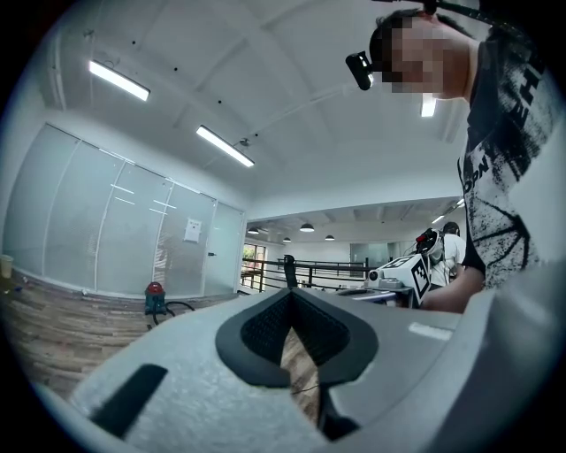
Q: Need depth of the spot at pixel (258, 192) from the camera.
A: 3.97 meters
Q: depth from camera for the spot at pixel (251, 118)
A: 2.27 meters
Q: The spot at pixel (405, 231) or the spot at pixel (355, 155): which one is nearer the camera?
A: the spot at pixel (355, 155)
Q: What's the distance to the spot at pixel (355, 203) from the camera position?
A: 2.44 meters
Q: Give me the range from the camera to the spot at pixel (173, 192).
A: 2.22 meters
